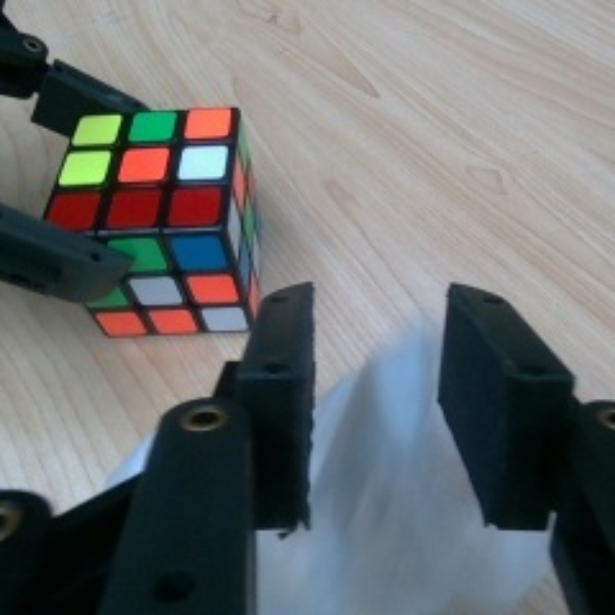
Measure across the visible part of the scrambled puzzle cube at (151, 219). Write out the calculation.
Actual span ~ 7.5 cm
Edge pixels: (146, 111), (158, 331)
Span in the image = sqrt((158 - 146)**2 + (331 - 111)**2) = 220 px
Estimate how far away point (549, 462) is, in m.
0.075
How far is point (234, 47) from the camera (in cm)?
30.4
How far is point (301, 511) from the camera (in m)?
0.078
